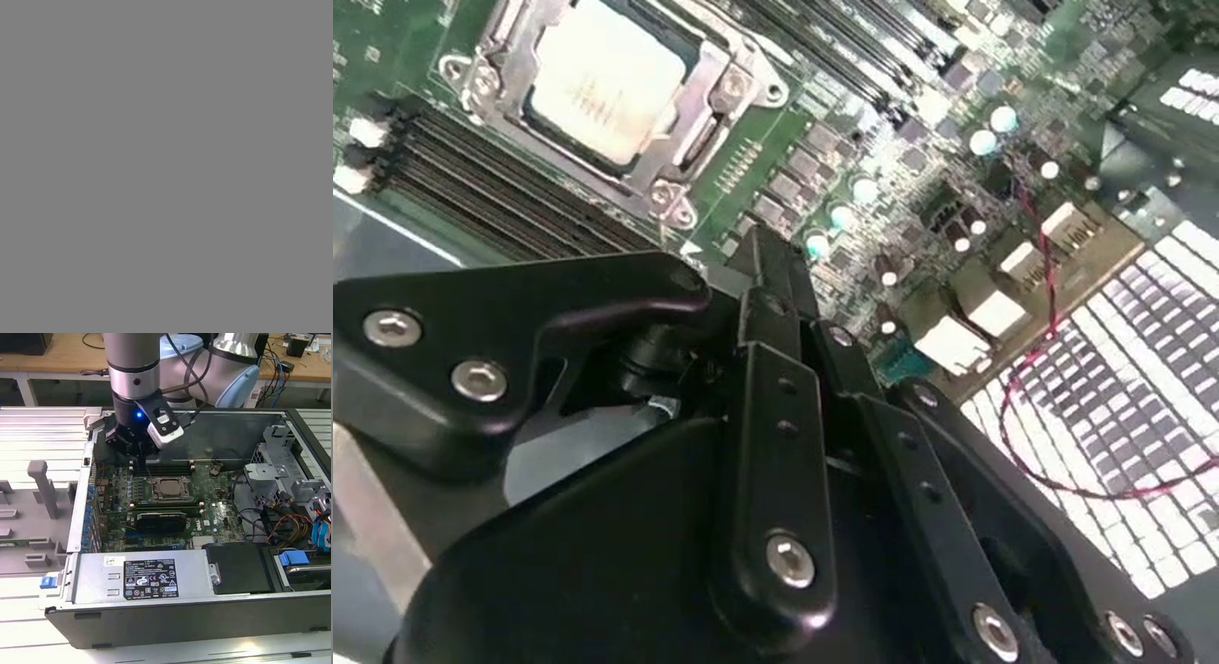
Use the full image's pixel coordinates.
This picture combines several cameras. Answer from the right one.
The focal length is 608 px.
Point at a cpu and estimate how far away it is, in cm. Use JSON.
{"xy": [604, 78], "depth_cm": 19.9}
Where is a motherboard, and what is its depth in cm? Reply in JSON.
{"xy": [882, 159], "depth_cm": 21.6}
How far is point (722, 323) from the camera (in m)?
0.117
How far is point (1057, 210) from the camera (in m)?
0.205
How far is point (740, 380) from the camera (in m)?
0.092
